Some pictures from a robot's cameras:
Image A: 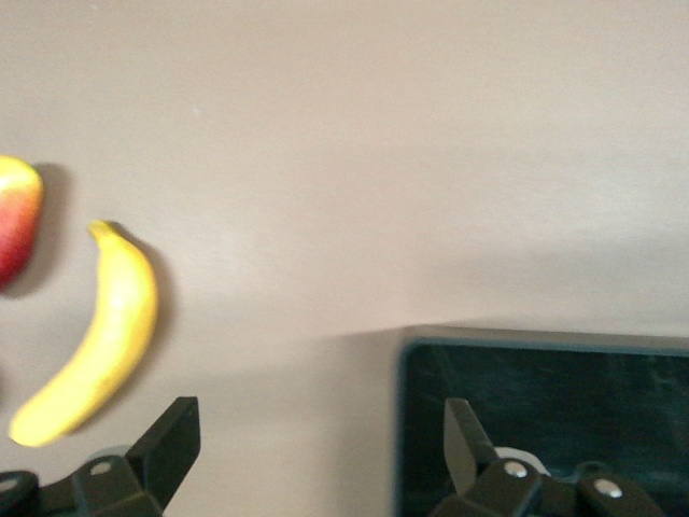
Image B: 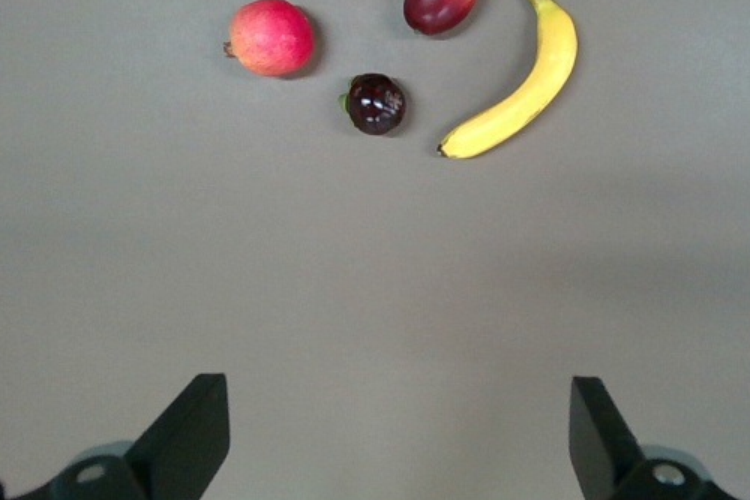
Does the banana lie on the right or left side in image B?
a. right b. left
a
